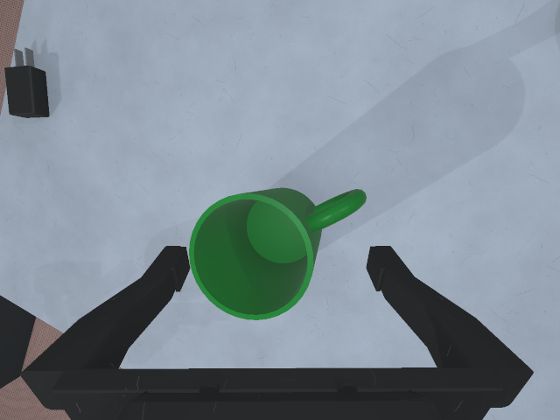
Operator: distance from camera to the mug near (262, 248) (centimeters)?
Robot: 23.7 cm
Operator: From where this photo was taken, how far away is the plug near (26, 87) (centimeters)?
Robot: 25.3 cm
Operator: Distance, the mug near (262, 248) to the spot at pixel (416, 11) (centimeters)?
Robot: 21.7 cm
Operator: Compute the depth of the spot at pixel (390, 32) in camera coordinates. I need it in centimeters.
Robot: 20.3 cm
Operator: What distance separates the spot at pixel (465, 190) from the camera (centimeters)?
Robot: 20.4 cm
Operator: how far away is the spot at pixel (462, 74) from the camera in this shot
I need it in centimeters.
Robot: 19.6 cm
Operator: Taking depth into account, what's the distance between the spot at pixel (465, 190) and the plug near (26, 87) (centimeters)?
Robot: 39.5 cm
